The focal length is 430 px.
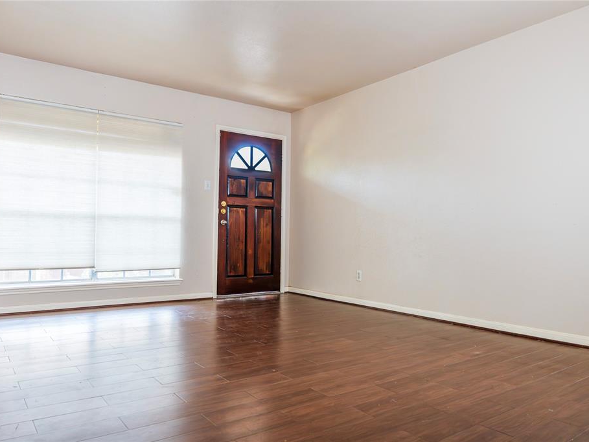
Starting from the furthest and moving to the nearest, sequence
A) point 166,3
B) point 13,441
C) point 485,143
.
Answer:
point 485,143
point 166,3
point 13,441

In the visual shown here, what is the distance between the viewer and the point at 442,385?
7.43 ft

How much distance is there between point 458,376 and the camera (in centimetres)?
243

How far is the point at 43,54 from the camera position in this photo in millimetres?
4166

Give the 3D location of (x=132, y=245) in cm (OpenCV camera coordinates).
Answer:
(-180, 28, 482)

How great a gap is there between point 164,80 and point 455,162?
3.24 meters

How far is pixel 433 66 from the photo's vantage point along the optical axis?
168 inches

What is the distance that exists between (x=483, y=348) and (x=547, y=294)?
2.49 ft

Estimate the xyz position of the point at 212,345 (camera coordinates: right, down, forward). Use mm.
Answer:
(-575, 873, 3053)

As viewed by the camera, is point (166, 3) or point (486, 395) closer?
point (486, 395)

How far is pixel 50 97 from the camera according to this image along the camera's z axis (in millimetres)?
4389

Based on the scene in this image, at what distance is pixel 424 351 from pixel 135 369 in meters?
1.86

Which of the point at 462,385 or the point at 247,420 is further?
the point at 462,385

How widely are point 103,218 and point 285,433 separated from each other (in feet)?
12.1

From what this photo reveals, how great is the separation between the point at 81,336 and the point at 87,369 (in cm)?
89

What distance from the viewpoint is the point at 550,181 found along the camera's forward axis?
336cm

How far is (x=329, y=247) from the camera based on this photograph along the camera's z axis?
5482mm

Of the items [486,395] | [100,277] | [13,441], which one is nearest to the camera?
[13,441]

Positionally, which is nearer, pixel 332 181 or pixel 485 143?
pixel 485 143

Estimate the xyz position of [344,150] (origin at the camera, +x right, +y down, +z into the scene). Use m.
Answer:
(0.61, -0.86, 5.30)

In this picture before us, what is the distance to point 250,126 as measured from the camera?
18.9 feet

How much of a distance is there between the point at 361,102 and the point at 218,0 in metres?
2.36

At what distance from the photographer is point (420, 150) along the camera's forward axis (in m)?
4.38
